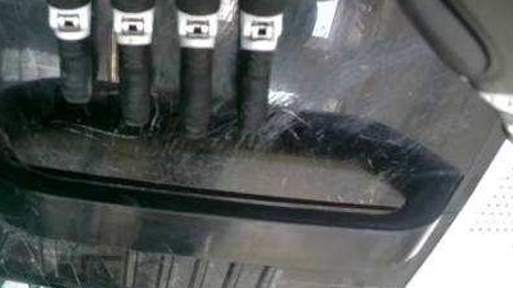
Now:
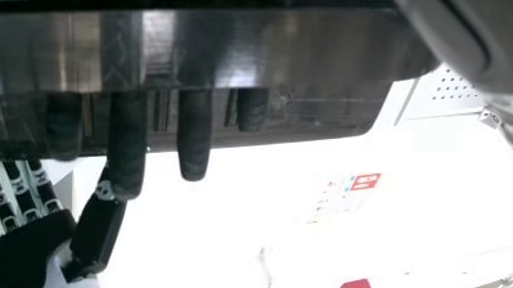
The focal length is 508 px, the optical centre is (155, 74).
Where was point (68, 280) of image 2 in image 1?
out of view
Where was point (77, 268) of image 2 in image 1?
out of view
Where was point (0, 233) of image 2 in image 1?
out of view
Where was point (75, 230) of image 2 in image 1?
out of view
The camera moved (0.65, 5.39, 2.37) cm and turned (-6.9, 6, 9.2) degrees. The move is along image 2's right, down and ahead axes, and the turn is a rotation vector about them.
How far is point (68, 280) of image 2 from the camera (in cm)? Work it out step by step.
Same point in image 1: out of view, so can't triangulate
Depth by eye: about 30.1 cm
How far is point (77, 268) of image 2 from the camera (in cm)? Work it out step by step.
Same point in image 1: out of view, so can't triangulate
Depth by eye: about 30.8 cm
